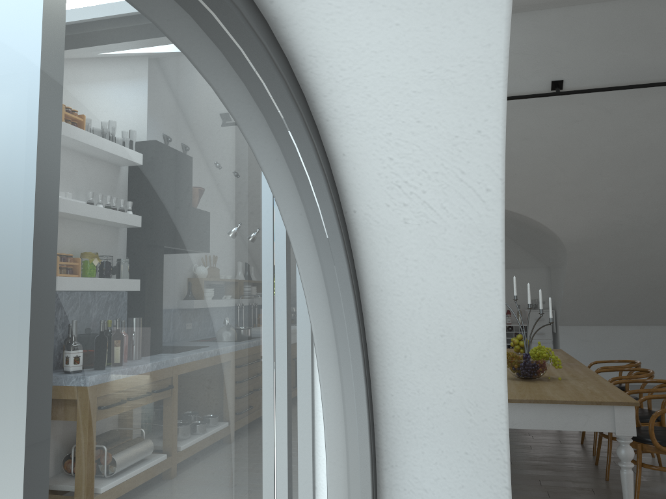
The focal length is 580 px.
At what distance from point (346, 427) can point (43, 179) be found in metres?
10.7

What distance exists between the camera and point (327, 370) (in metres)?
13.4

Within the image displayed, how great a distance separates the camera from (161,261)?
33270mm

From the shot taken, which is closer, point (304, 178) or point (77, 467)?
point (304, 178)

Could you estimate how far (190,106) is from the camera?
32.6 meters

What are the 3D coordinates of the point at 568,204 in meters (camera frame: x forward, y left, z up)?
(7.31, -2.98, 0.35)

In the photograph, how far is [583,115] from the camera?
6.31 metres

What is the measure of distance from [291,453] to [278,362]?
89.0 inches

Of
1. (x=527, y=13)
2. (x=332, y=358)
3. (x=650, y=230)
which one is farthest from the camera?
(x=332, y=358)

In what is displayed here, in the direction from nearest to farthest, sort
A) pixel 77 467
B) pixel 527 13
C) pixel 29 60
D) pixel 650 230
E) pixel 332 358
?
pixel 527 13 → pixel 650 230 → pixel 332 358 → pixel 29 60 → pixel 77 467

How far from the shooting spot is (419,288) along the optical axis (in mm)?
1040

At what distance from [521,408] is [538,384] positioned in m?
0.58

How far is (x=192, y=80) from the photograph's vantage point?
105ft

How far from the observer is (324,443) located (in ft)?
42.6

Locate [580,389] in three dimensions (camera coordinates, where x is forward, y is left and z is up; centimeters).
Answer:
(391, -168, -107)

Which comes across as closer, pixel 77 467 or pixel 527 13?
pixel 527 13

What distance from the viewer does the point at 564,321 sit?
916 centimetres

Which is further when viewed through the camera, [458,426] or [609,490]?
[609,490]

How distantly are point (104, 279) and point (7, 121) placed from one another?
1906 centimetres

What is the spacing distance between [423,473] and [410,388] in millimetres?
174

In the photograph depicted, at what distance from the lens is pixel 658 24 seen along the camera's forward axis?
215 inches

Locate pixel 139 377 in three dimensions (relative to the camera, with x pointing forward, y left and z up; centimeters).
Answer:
(3199, 1074, -805)

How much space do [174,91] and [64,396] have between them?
17929 millimetres
